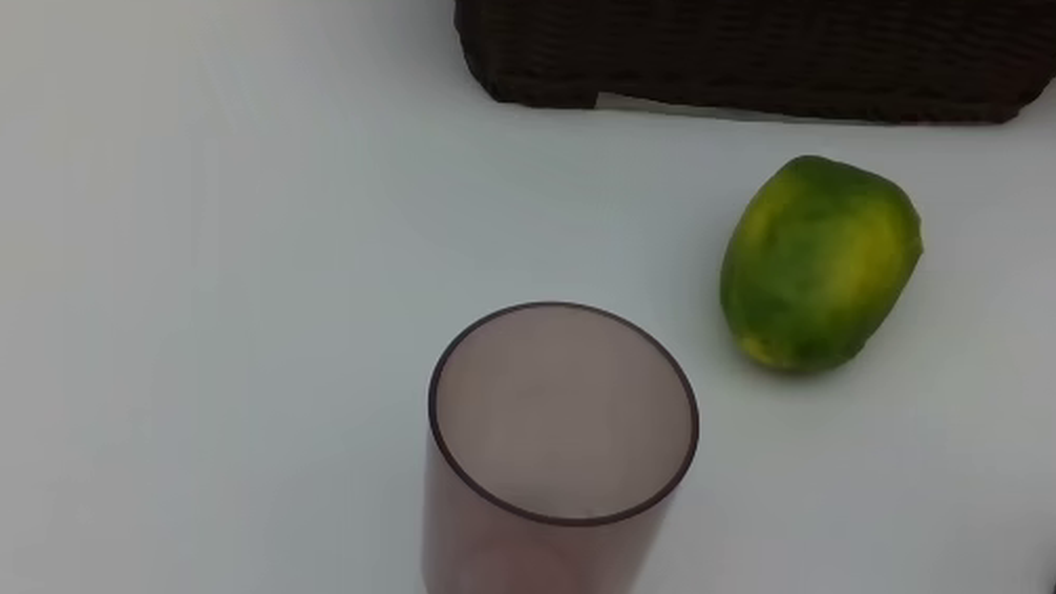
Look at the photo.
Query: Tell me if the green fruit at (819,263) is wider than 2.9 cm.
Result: yes
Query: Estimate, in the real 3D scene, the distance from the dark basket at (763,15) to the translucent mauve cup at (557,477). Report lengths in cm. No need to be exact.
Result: 21 cm
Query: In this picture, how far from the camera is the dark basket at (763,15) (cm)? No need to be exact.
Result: 49 cm
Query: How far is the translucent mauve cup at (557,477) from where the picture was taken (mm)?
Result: 386 mm
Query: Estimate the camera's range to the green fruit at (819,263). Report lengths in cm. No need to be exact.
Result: 43 cm
